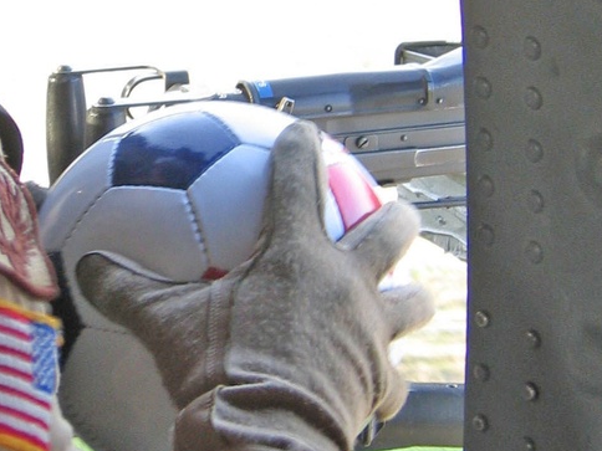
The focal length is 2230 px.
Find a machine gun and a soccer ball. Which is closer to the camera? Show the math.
Machine gun: at (338, 106), depth ~ 207.5 cm
Soccer ball: at (168, 235), depth ~ 123.1 cm
Compare the depths: 123.1 < 207.5
Answer: soccer ball
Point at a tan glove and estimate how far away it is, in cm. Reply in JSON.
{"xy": [279, 326], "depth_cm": 111.3}
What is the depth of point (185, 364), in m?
1.130
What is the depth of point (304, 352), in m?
1.107
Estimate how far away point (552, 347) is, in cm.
103.3
